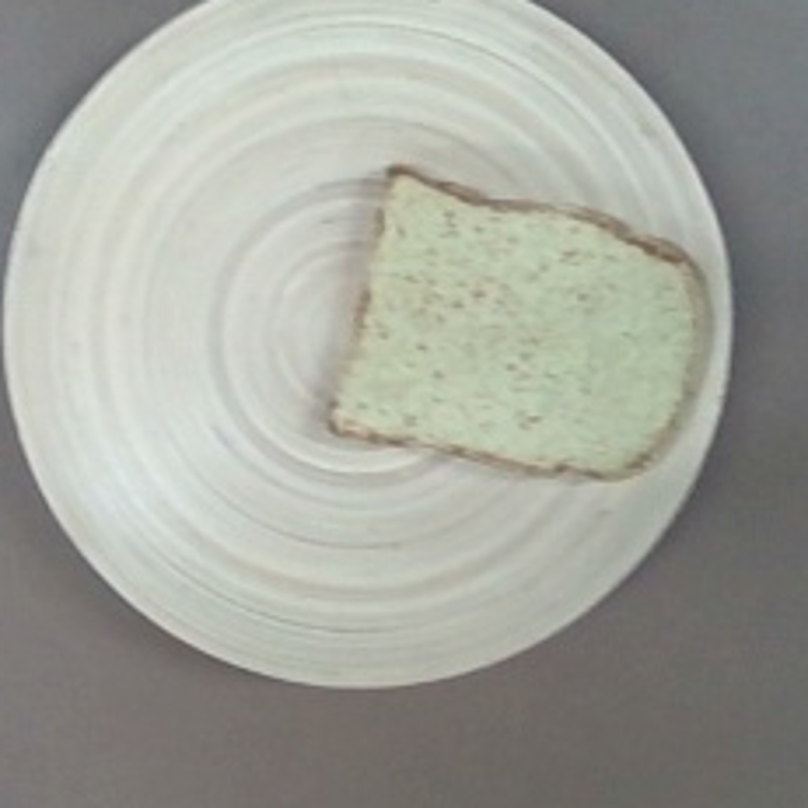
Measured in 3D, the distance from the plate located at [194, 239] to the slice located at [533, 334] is 15 centimeters.
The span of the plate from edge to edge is 30 centimeters.
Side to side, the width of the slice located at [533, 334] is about 14 centimeters.
